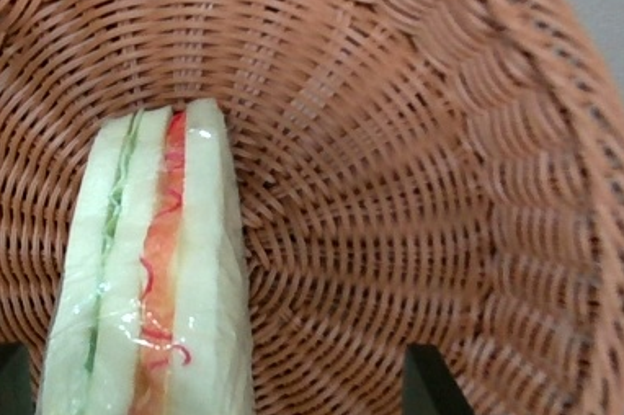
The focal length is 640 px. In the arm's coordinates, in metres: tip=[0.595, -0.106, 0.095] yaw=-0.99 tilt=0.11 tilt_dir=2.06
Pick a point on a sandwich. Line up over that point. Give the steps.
Sandwich: pixel (147, 339)
Going straight down, the gripper lands at: (236, 315)
Error right in the picture ≈ -0.023 m
Error up in the picture ≈ -0.003 m
Picture right, in the arm's axes = (cos(yaw), sin(yaw)) = (cos(-0.99), sin(-0.99)) = (0.549, -0.836)
Picture up, in the arm's axes = (-sin(yaw), cos(yaw)) = (0.836, 0.549)
Move = error right * picture right + error up * picture up = -0.023 * (0.549, -0.836) + (-0.003) * (0.836, 0.549) = (-0.015, 0.018) m
Target = tip + move = (0.595, -0.106) + (-0.015, 0.018) = (0.580, -0.088) m
Length of the move = sqrt((-0.015)^2 + 0.018^2) = 0.023 m
Lined up before moving (within 0.02 m)? 0.023 >= 0.02, so no
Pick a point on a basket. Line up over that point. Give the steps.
Basket: pixel (428, 159)
Going straight down, the gripper lands at: (236, 315)
Error right in the picture ≈ 0.062 m
Error up in the picture ≈ 0.037 m
Picture right, in the arm's axes = (cos(yaw), sin(yaw)) = (cos(-0.99), sin(-0.99)) = (0.549, -0.836)
Picture up, in the arm's axes = (-sin(yaw), cos(yaw)) = (0.836, 0.549)
Move = error right * picture right + error up * picture up = 0.062 * (0.549, -0.836) + 0.037 * (0.836, 0.549) = (0.065, -0.032) m
Target = tip + move = (0.595, -0.106) + (0.065, -0.032) = (0.660, -0.138) m
Length of the move = sqrt(0.065^2 + (-0.032)^2) = 0.072 m
Lined up before moving (within 0.02 m)? 0.072 >= 0.02, so no
